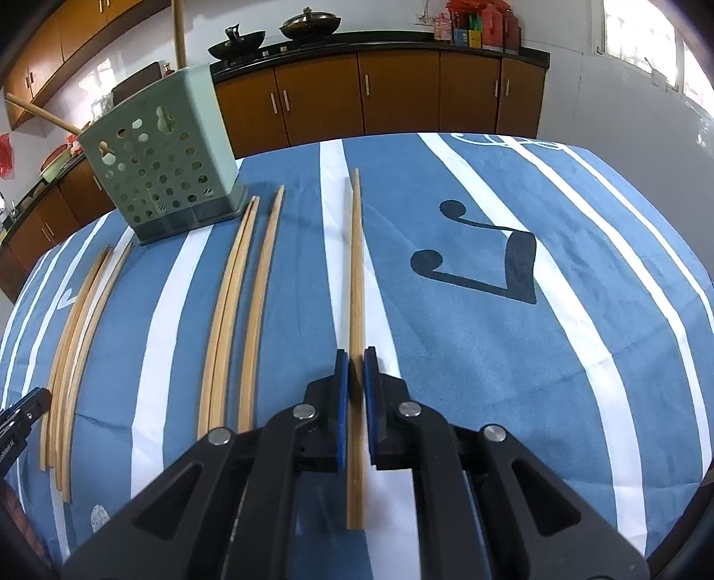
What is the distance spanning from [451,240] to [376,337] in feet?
0.297

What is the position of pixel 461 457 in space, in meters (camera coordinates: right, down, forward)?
(0.031, 0.048, 0.064)

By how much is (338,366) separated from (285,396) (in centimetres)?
3.6

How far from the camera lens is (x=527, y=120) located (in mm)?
1193

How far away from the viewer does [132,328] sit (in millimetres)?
152

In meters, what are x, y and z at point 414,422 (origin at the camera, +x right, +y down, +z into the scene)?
(0.017, 0.038, 0.072)

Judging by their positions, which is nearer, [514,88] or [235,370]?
[235,370]

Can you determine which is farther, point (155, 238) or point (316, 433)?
point (155, 238)

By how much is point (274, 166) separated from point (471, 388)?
288 mm

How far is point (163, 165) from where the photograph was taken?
166mm

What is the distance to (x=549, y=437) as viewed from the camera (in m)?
0.091

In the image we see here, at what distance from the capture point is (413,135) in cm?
31.4

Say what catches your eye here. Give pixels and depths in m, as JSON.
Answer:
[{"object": "green holder", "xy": [163, 155], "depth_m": 0.158}]

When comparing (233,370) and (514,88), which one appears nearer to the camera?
(233,370)

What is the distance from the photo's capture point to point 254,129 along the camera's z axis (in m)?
1.065

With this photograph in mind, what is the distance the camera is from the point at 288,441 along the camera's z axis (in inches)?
2.55

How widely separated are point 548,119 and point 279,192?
1806 mm

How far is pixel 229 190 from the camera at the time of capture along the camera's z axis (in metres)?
0.207
